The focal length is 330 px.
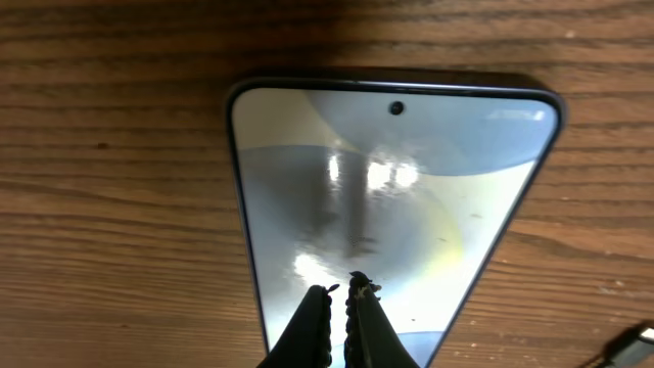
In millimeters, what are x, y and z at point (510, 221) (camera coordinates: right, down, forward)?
(56, 11, 101)

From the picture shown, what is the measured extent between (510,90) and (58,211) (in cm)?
13.2

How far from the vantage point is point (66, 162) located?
0.09 metres

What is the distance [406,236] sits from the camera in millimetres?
101

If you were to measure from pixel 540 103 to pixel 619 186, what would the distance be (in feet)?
0.15

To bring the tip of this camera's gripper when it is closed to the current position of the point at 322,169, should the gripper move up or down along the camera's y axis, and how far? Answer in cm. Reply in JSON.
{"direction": "up", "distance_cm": 3.8}

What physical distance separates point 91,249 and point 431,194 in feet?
0.38

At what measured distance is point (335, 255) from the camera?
0.11m

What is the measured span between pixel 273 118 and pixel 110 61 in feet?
0.12

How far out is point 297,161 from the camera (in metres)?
0.09

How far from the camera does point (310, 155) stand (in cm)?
8.3

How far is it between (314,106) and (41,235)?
0.10 meters

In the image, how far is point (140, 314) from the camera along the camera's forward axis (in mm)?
143

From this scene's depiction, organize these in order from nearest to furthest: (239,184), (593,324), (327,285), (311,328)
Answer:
1. (311,328)
2. (239,184)
3. (327,285)
4. (593,324)

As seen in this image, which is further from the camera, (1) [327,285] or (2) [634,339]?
(2) [634,339]

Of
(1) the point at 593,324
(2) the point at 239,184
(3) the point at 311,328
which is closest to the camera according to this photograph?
(3) the point at 311,328

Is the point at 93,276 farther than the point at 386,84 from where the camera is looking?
Yes

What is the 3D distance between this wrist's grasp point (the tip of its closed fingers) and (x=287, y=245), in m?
0.02

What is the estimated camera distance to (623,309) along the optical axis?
0.456ft

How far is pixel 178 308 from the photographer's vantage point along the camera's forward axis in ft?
0.46

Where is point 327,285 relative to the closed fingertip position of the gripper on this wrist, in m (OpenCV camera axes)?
(0.001, 0.002, 0.021)

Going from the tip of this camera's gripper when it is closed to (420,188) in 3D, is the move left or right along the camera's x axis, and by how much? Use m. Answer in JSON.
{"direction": "right", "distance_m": 0.026}

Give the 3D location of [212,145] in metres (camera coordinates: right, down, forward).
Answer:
(-0.030, -0.010, 0.087)

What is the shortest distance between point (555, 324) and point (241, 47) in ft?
0.56

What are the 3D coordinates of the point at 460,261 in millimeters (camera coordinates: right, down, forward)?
(44, 25, 110)

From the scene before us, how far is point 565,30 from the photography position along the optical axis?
6.9 cm

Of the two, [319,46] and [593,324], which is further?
[593,324]
